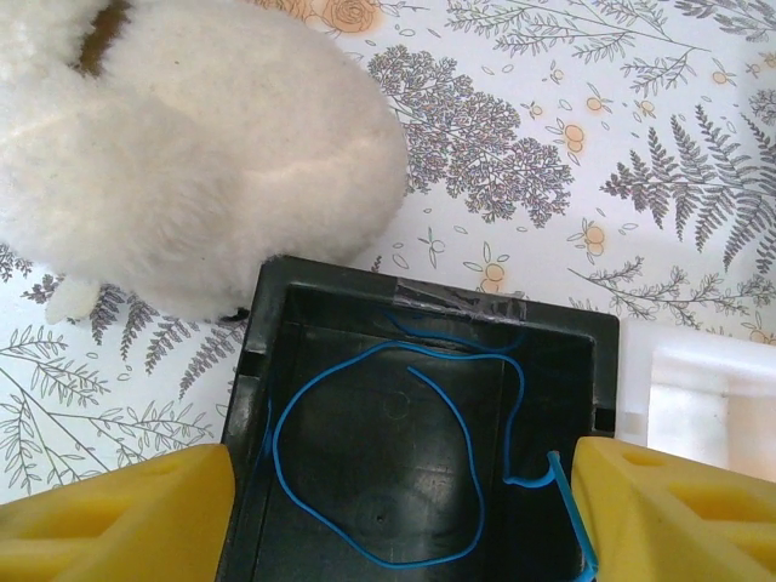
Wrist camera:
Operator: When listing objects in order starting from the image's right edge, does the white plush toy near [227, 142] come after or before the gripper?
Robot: After
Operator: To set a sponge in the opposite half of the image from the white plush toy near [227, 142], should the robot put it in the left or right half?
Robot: Right
